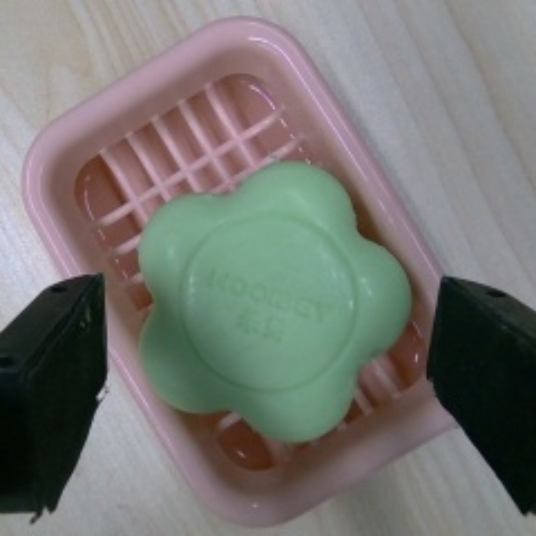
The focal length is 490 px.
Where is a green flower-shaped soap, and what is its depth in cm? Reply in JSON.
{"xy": [282, 295], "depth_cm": 10.3}
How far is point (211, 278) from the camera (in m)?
0.104
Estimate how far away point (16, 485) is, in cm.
6.7
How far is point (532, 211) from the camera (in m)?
0.151
